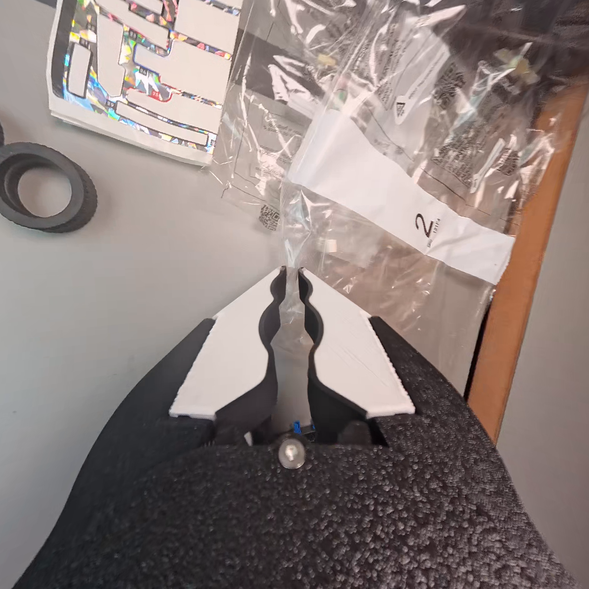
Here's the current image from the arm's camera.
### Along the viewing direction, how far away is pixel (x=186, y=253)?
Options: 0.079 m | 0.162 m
0.162 m

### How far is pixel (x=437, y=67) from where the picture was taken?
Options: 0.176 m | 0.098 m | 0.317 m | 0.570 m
0.176 m

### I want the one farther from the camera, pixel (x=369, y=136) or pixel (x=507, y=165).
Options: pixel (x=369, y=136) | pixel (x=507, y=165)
pixel (x=507, y=165)

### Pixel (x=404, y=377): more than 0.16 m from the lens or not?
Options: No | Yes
No

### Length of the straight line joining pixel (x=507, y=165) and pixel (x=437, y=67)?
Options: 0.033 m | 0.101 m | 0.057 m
0.101 m

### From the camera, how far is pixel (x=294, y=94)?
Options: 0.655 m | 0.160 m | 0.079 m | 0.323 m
0.160 m

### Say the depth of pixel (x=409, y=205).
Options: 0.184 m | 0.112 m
0.184 m

